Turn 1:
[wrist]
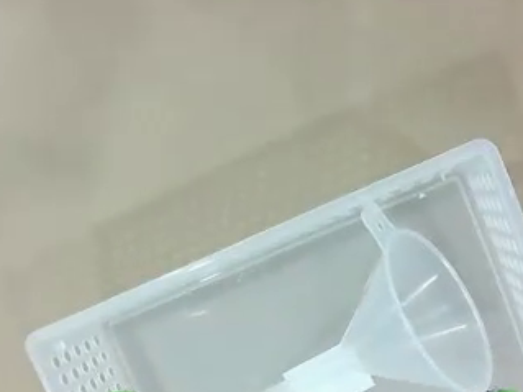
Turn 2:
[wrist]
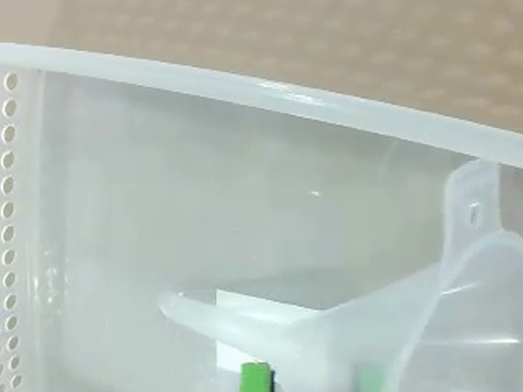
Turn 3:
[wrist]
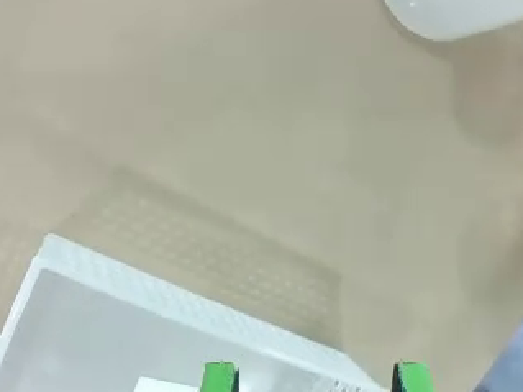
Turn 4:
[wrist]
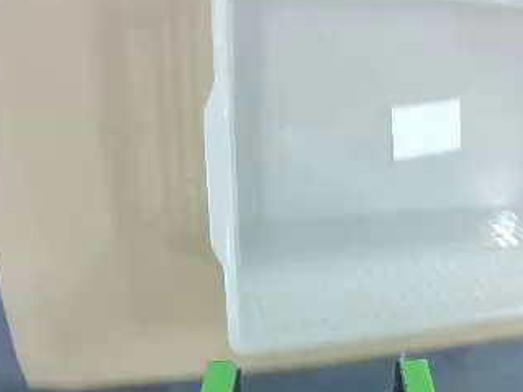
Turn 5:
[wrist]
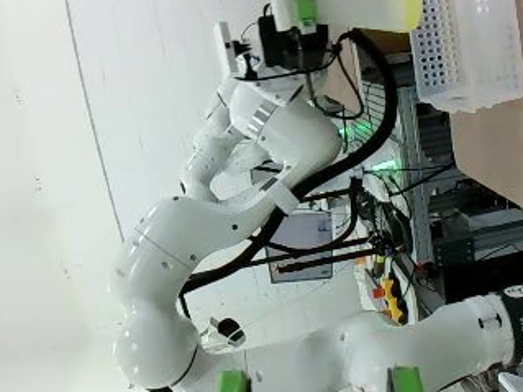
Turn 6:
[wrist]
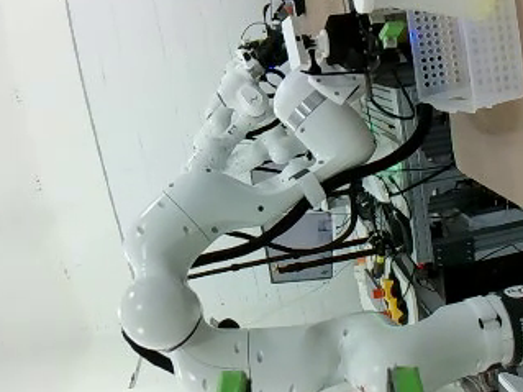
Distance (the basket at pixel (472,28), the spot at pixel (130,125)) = 385.3cm
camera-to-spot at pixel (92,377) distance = 403.7cm
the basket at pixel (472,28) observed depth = 62.9cm
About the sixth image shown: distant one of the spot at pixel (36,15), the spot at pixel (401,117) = The spot at pixel (36,15)
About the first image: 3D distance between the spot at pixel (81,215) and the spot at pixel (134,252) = 4.8cm
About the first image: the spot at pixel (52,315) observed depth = 41.0cm
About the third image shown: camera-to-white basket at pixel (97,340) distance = 41.3cm
